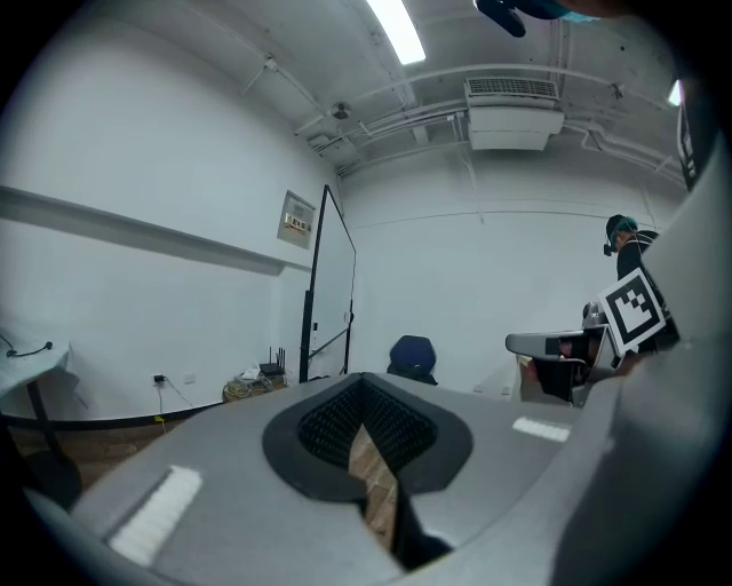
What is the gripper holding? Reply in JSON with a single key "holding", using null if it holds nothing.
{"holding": null}
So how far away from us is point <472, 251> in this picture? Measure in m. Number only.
1.63
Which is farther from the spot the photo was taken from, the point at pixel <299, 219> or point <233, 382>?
point at pixel <299, 219>
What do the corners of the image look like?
Dark, with black vignetting
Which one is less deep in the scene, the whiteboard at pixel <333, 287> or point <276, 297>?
whiteboard at pixel <333, 287>
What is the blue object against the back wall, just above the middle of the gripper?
A chair
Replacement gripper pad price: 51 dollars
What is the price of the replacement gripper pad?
51 dollars
